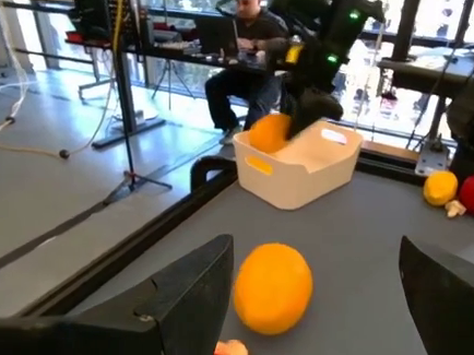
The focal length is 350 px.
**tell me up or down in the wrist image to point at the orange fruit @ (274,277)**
down

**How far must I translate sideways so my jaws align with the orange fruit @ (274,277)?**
left by 2.1 centimetres

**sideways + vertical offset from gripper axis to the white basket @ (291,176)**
left by 0.5 centimetres and down by 9.6 centimetres

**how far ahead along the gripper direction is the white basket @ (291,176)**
37.8 centimetres

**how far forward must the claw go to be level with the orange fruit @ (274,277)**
17.1 centimetres

